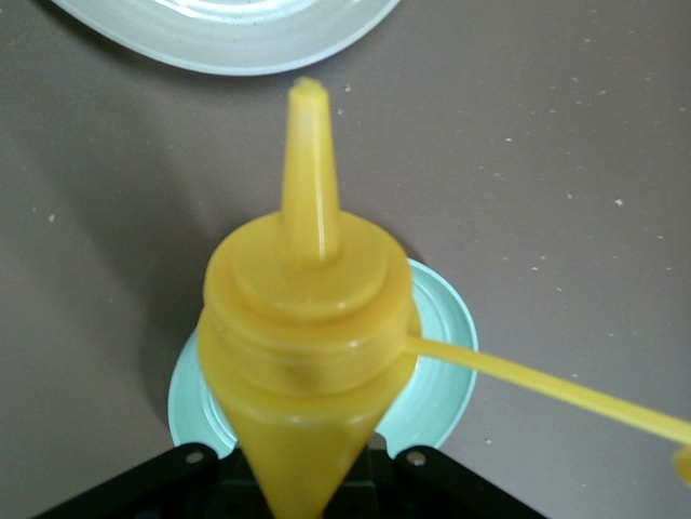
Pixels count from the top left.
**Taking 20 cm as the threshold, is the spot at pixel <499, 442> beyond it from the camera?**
Yep.

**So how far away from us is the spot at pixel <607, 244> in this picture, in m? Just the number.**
0.317

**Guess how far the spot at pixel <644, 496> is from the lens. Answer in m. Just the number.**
0.482

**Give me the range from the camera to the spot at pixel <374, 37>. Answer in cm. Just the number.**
21.4

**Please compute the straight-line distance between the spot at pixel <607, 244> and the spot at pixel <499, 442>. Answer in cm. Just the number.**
19.2

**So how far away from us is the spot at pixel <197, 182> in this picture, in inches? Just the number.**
8.5

